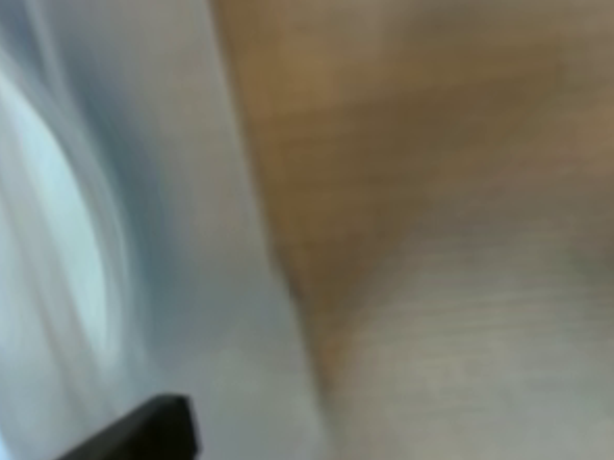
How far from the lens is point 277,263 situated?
0.754 ft

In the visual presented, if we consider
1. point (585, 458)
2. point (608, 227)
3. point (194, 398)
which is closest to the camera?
point (608, 227)

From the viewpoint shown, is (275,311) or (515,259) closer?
(515,259)

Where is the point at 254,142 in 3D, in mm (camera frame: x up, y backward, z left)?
(28, -218, 16)

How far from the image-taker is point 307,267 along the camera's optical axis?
0.748 feet

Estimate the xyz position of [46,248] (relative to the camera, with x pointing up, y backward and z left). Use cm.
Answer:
(-0.5, -23.5, 8.3)

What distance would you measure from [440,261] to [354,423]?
0.226 feet

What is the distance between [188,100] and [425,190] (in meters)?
0.080

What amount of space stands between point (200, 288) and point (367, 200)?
0.066 m

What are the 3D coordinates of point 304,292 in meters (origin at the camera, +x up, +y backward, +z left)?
(-0.021, -0.231, 0.000)

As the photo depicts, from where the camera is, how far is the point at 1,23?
0.739 ft

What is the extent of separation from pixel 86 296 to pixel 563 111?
163 mm

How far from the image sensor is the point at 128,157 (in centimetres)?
23.0

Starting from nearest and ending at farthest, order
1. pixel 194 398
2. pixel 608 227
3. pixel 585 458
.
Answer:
pixel 608 227
pixel 585 458
pixel 194 398

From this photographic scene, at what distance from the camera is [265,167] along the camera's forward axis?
0.220 metres

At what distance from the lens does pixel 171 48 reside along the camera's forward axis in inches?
8.47

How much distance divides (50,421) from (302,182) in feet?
0.396

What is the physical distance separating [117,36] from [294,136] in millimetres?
63

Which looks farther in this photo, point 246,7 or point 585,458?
point 585,458

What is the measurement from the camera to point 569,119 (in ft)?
0.627

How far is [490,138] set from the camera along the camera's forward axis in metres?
0.199

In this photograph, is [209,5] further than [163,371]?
No

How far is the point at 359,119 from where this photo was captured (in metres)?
0.207
